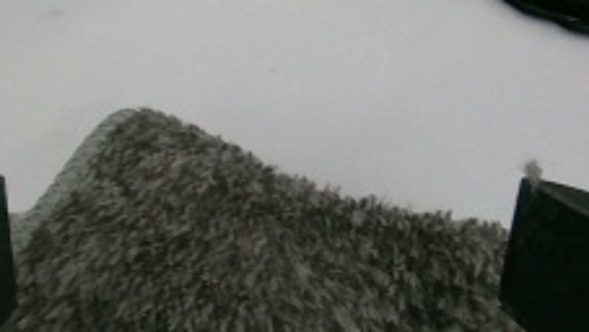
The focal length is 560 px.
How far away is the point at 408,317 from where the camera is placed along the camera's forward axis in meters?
0.134

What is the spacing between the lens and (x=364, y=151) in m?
0.178

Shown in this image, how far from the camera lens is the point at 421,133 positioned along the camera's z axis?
185mm

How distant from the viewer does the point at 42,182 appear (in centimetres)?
15.5

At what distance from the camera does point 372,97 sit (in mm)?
190

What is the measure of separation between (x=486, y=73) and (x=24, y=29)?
0.530 ft

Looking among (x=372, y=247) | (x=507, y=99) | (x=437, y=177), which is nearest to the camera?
(x=372, y=247)

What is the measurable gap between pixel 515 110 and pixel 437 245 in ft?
0.238

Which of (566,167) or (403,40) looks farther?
(403,40)

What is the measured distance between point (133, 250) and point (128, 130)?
3.2cm

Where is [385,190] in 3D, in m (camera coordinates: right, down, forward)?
(0.026, 0.007, 0.171)

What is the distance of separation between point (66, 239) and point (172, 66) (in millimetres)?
78

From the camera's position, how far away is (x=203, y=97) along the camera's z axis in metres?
0.181

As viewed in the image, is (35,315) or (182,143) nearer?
(35,315)

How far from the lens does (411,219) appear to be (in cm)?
14.8

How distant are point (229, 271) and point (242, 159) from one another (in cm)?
3.1

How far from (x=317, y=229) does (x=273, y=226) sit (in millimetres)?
12

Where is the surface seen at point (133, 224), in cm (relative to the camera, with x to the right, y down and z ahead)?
(-3.9, 1.4, 13.4)

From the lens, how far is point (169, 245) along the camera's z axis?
0.133m

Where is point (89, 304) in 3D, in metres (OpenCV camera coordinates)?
(-0.047, 0.032, 0.125)

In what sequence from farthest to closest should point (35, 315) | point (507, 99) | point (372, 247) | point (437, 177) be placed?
point (507, 99), point (437, 177), point (372, 247), point (35, 315)

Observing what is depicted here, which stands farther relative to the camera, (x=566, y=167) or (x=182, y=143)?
(x=566, y=167)

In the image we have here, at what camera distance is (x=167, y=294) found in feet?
0.419
